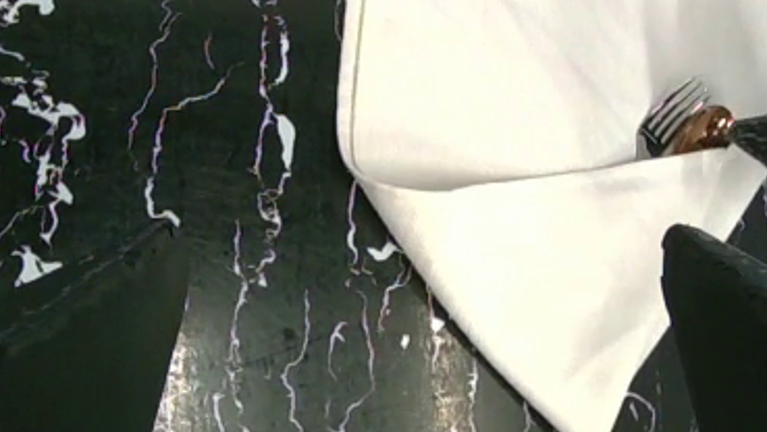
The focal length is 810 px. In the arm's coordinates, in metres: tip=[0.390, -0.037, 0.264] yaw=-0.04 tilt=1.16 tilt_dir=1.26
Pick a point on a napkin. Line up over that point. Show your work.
Napkin: pixel (516, 28)
Spot straight below the gripper: (139, 281)
Offset right in the image ~ 0.204 m
Offset up in the image ~ 0.156 m
Image right, in the arm's axes = (cos(yaw), sin(yaw)) = (cos(-0.04), sin(-0.04)) = (0.999, -0.040)
Image up, in the arm's axes = (-sin(yaw), cos(yaw)) = (0.040, 0.999)
Move = offset right * image right + offset up * image up = 0.204 * (0.999, -0.040) + 0.156 * (0.040, 0.999) = (0.210, 0.148) m
New position = tip + move = (0.390, -0.037) + (0.210, 0.148) = (0.600, 0.111) m
Distance to move = sqrt(0.210**2 + 0.148**2) = 0.257 m
Lined up before the move (within 0.02 m)? 0.257 >= 0.02, so no
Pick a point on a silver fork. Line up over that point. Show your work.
Silver fork: pixel (666, 121)
Spot straight below the gripper: (139, 281)
Offset right in the image ~ 0.327 m
Offset up in the image ~ 0.114 m
Image right, in the arm's axes = (cos(yaw), sin(yaw)) = (cos(-0.04), sin(-0.04)) = (0.999, -0.040)
Image up, in the arm's axes = (-sin(yaw), cos(yaw)) = (0.040, 0.999)
Move = offset right * image right + offset up * image up = 0.327 * (0.999, -0.040) + 0.114 * (0.040, 0.999) = (0.331, 0.101) m
New position = tip + move = (0.390, -0.037) + (0.331, 0.101) = (0.721, 0.064) m
Distance to move = sqrt(0.331**2 + 0.101**2) = 0.346 m
Lined up before the move (within 0.02 m)? 0.346 >= 0.02, so no
